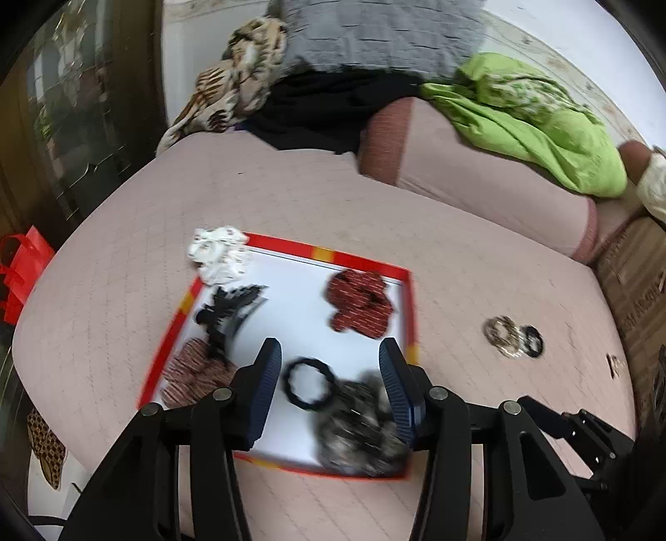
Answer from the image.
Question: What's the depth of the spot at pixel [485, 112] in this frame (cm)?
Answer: 42.3 centimetres

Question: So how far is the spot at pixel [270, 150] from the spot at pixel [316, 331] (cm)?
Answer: 47.2 centimetres

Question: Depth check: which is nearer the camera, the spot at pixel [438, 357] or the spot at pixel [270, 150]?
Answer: the spot at pixel [438, 357]

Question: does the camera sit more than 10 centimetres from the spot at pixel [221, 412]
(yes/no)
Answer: no

